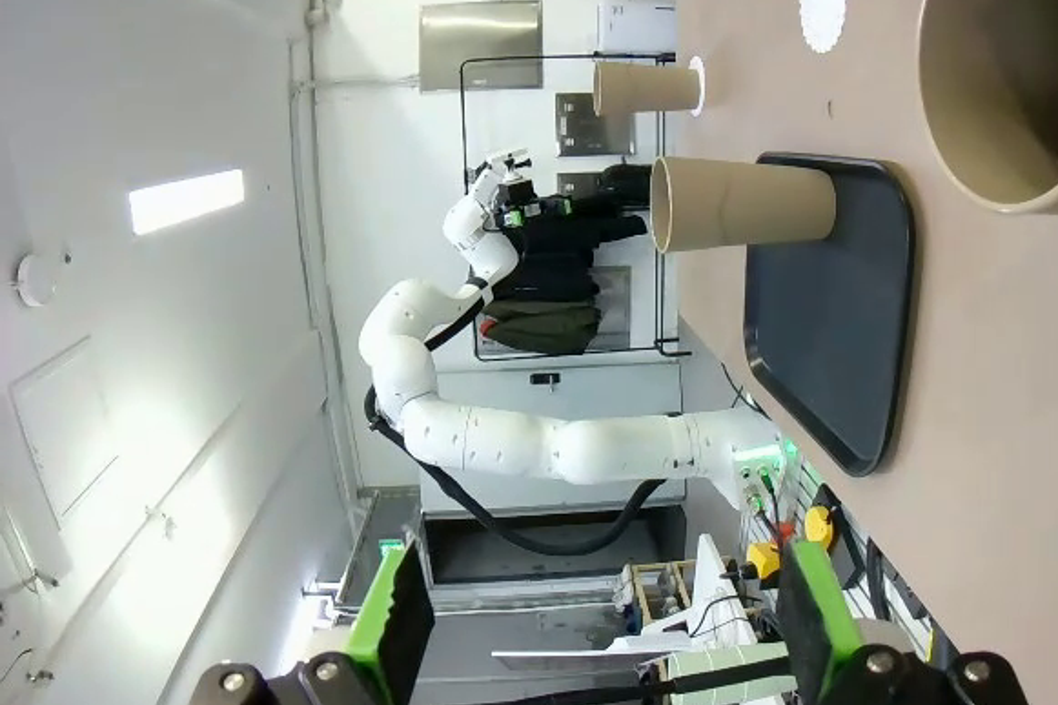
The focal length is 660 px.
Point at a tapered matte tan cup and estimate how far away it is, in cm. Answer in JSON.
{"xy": [711, 203], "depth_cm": 53.2}
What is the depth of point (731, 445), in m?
1.058
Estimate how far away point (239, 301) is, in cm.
291.2
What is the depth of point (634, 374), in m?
4.629
